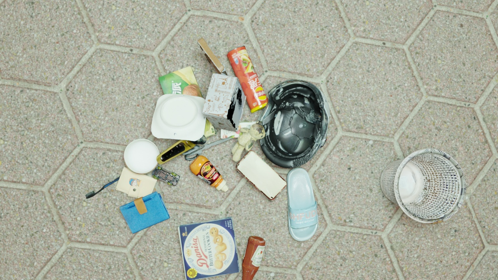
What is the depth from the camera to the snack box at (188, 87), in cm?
117.5
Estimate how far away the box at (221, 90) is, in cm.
110.1
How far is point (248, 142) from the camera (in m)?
1.103
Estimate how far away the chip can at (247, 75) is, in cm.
119.0
